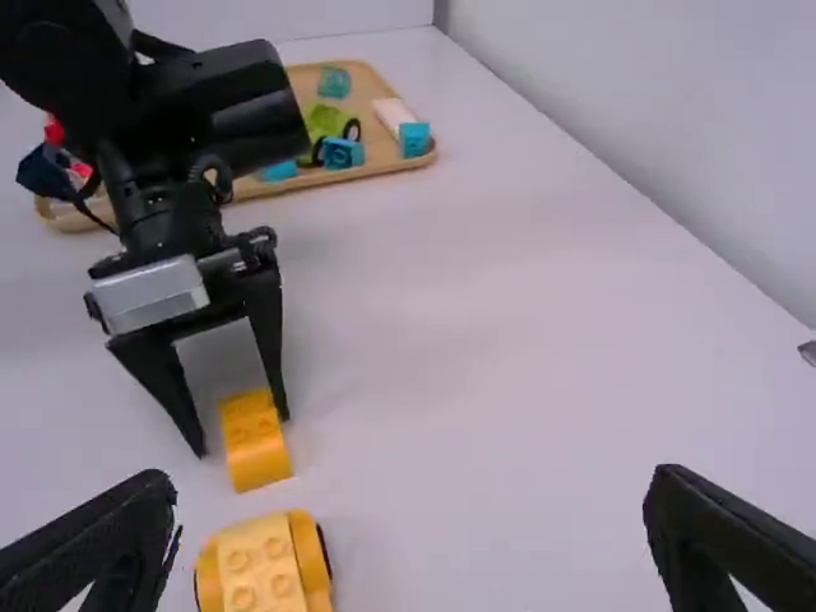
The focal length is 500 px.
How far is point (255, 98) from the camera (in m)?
0.286
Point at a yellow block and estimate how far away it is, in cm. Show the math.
Position in the image: (255, 441)
Opposite edges: (241, 393), (264, 485)
Apparent size = √((264 − 241)² + (485 − 393)²) = 95 px
Actual size ≈ 5.4 cm
Distance from the camera = focal length × actual size ÷ apparent size = 500 × 5.4 ÷ 95 = 28.4 cm
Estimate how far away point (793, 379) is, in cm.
34.8
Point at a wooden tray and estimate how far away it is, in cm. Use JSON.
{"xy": [365, 91], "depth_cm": 62.8}
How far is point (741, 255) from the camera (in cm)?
44.5
